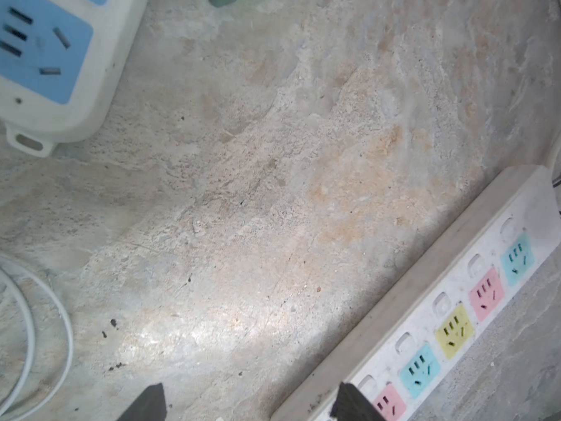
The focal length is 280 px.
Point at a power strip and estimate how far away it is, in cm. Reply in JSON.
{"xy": [408, 342], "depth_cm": 21.1}
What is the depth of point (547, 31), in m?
0.245
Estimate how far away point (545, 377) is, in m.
0.340
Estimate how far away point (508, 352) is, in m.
0.307
